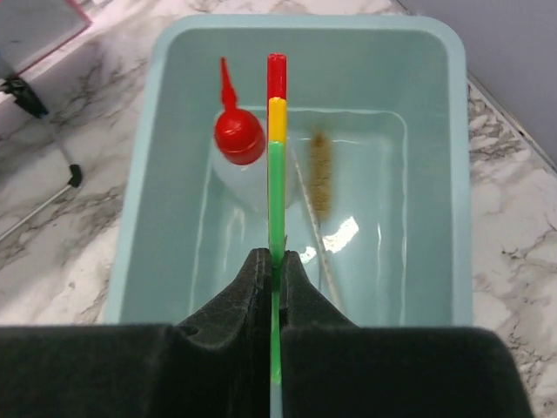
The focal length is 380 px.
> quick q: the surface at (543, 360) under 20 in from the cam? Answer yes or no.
Yes
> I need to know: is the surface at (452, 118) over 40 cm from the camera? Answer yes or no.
No
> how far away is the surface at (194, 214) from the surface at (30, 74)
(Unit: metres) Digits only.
0.300
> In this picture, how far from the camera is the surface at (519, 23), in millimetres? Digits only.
333
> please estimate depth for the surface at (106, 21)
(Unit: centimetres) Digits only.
45.9
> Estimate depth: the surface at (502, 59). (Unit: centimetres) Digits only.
37.2
